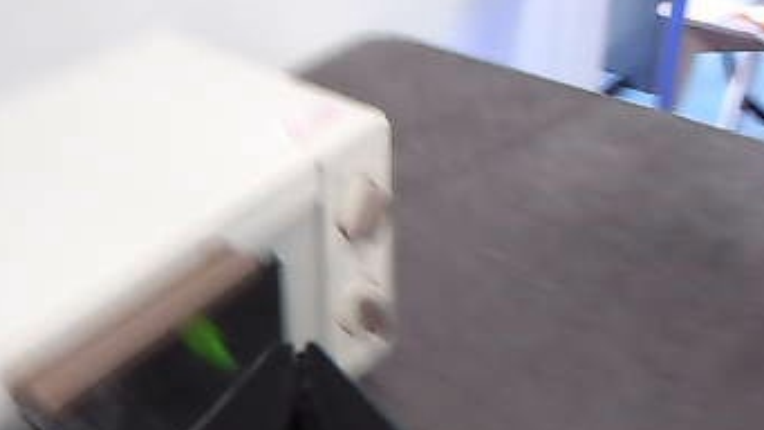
**Question:** How much does the wrist need to advance for the fingertips to be even with the oven at (34, 285)?
a. 0.16 m
b. 0.33 m
**Answer:** b

**Question:** How big is the sideways gap from the hand to the oven at (34, 285), and which way?
a. right 0.12 m
b. left 0.12 m
**Answer:** b

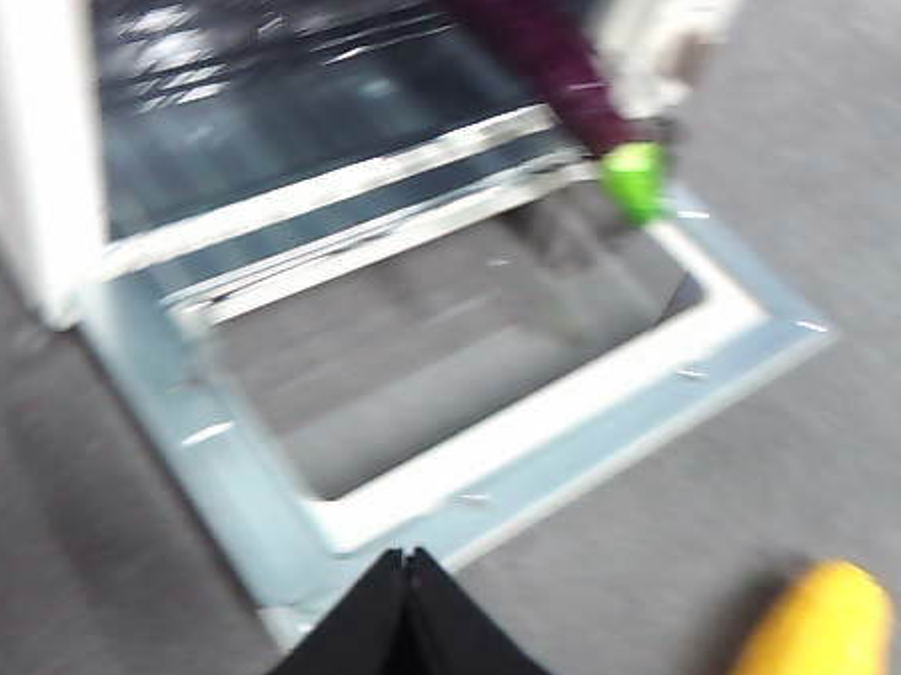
**Question:** How much does the wrist need to advance for the fingertips to be even with the oven at (12, 96)?
a. 0.05 m
b. 0.09 m
c. 0.17 m
**Answer:** c

**Question:** How big is the sideways gap from the hand to the oven at (12, 96), and which way?
a. left 0.11 m
b. right 0.11 m
**Answer:** a

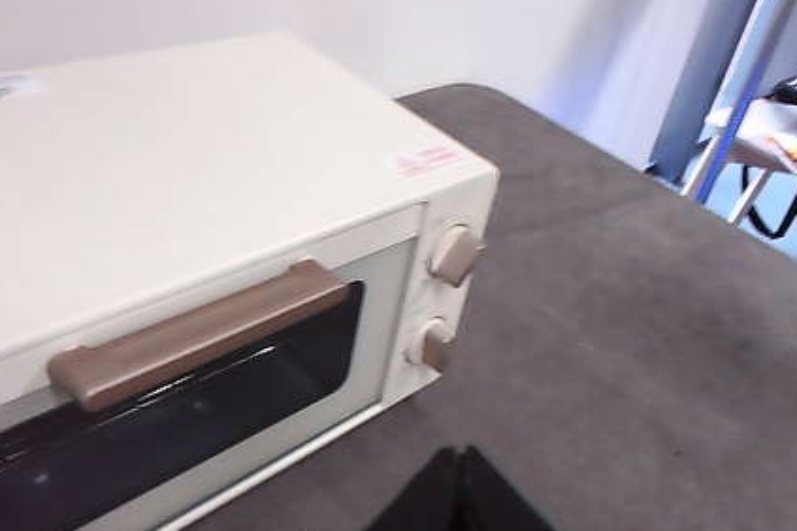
**Question:** How much does the wrist need to advance for the fingertips to be even with the oven at (144, 228)?
a. 0.15 m
b. 0.28 m
**Answer:** b

**Question:** How big is the sideways gap from the hand to the oven at (144, 228), and which way?
a. right 0.14 m
b. left 0.14 m
**Answer:** b

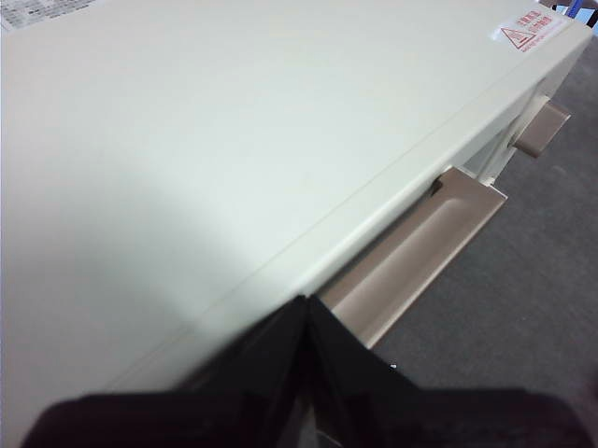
**Question:** How much does the wrist need to advance for the fingertips to be even with the handle at (410, 260)?
a. 0.02 m
b. 0.04 m
**Answer:** b

**Question:** How big is the sideways gap from the hand to the handle at (410, 260), and which way?
a. right 0.04 m
b. left 0.04 m
**Answer:** a

